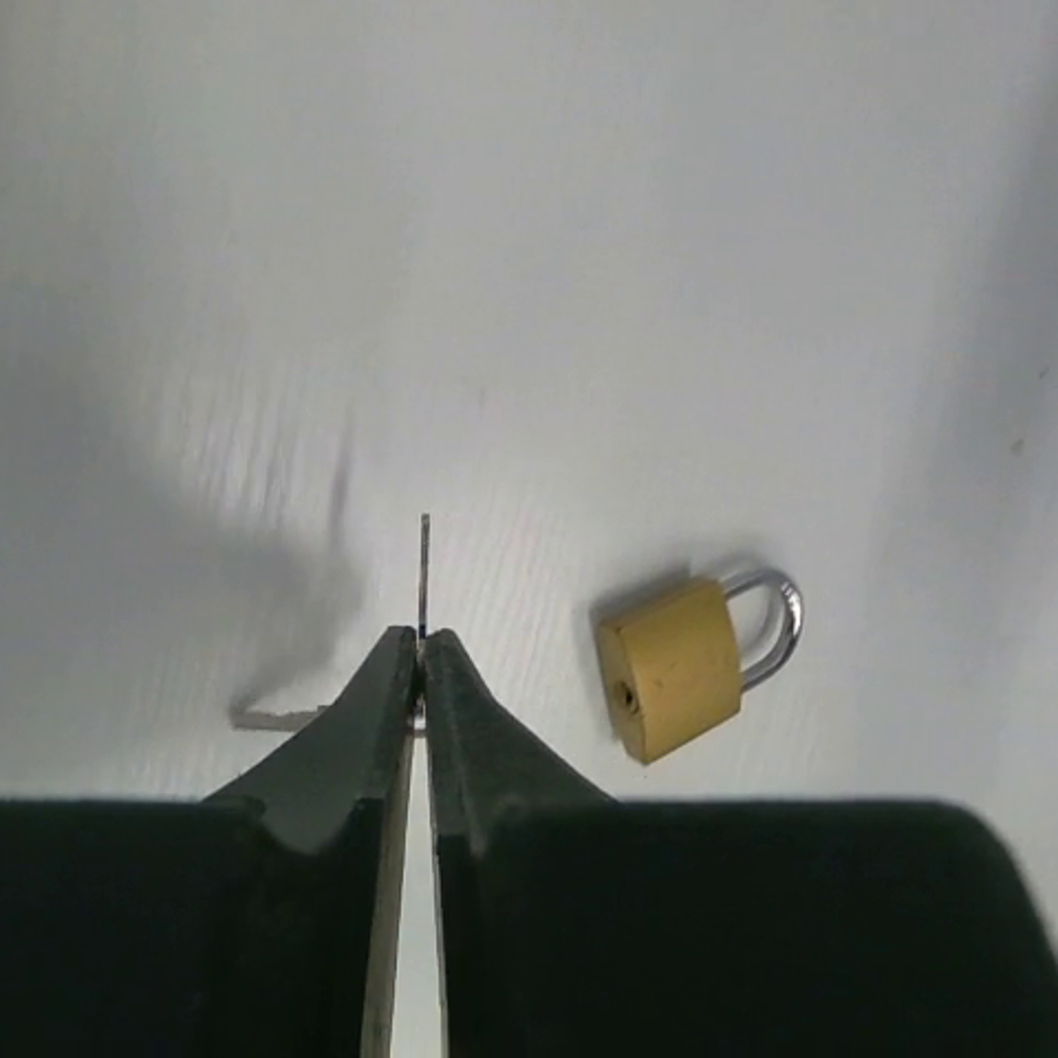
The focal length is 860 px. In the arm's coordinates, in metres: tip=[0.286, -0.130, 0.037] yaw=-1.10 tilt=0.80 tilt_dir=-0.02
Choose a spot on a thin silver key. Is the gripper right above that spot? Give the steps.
Thin silver key: pixel (426, 578)
Where the gripper would land: (355, 607)
Error right in the picture ≈ 0.016 m
Error up in the picture ≈ 0.004 m
Picture right, in the arm's axes = (cos(yaw), sin(yaw)) = (cos(-1.10), sin(-1.10)) = (0.454, -0.891)
Picture up, in the arm's axes = (-sin(yaw), cos(yaw)) = (0.891, 0.454)
Move = error right × picture right + error up × picture up = 0.016 × (0.454, -0.891) + 0.004 × (0.891, 0.454) = (0.011, -0.012) m
Goal = tip + move = (0.286, -0.130) + (0.011, -0.012) = (0.297, -0.142) m
Distance to move = √(0.011² + (-0.012)²) = 0.016 m
Lined up (within 0.02 m)? 0.016 < 0.02, so yes
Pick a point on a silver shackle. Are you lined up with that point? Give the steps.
Silver shackle: pixel (792, 622)
Where the gripper would land: (355, 607)
Error right in the picture ≈ 0.122 m
Error up in the picture ≈ -0.017 m
Picture right, in the arm's axes = (cos(yaw), sin(yaw)) = (cos(-1.10), sin(-1.10)) = (0.454, -0.891)
Picture up, in the arm's axes = (-sin(yaw), cos(yaw)) = (0.891, 0.454)
Move = error right × picture right + error up × picture up = 0.122 × (0.454, -0.891) + (-0.017) × (0.891, 0.454) = (0.040, -0.116) m
Goal = tip + move = (0.286, -0.130) + (0.040, -0.116) = (0.326, -0.246) m
Distance to move = √(0.040² + (-0.116)²) = 0.123 m
Lined up (within 0.02 m)? 0.123 ≥ 0.02, so no
